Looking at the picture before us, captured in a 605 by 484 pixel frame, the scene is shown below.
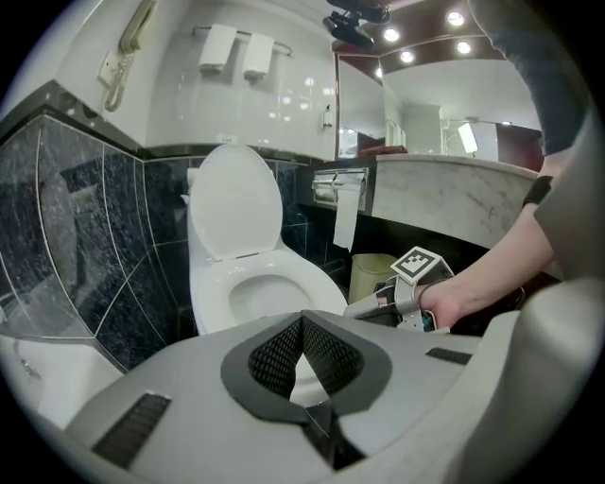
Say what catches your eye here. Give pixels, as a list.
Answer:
- seat (312, 283)

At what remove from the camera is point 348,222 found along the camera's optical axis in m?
0.574

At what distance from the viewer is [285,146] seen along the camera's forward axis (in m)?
0.762

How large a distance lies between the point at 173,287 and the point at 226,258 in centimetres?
51.9

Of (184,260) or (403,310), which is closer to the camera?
(403,310)

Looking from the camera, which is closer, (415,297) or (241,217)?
(415,297)

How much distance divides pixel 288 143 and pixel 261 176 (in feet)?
1.327

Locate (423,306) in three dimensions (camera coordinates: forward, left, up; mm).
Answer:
(151, -171, -92)

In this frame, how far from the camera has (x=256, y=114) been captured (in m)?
0.609

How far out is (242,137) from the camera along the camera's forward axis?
619 millimetres

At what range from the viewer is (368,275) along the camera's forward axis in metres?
0.635

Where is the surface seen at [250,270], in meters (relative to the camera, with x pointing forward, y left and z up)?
(0.468, 0.172, -0.104)

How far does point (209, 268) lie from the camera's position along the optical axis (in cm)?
43.1

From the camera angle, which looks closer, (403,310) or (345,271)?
(403,310)

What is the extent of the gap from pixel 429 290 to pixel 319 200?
64.2 centimetres

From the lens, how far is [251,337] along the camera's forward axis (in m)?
0.071

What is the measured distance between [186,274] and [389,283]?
0.913m

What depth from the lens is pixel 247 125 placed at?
606mm
